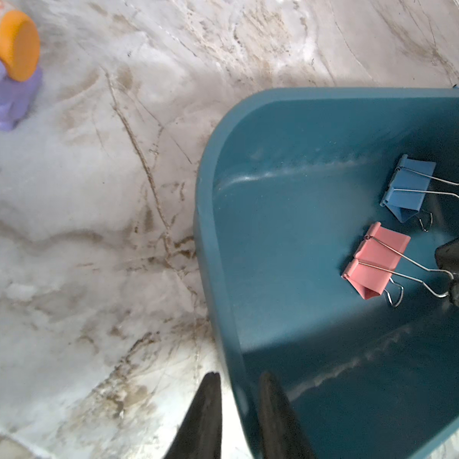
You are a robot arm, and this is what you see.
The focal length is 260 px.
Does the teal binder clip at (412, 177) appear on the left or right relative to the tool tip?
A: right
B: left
A
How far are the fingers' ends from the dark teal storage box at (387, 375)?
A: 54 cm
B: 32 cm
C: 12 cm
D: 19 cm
C
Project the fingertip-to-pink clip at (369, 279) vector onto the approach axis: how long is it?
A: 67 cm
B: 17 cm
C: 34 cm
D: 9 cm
D
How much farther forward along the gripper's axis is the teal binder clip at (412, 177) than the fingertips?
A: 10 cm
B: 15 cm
B
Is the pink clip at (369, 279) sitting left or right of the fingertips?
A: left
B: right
B
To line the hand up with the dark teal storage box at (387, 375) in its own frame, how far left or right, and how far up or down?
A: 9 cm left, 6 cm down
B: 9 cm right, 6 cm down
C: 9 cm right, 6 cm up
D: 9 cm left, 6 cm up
B
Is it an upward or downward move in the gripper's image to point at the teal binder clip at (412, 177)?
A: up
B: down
A
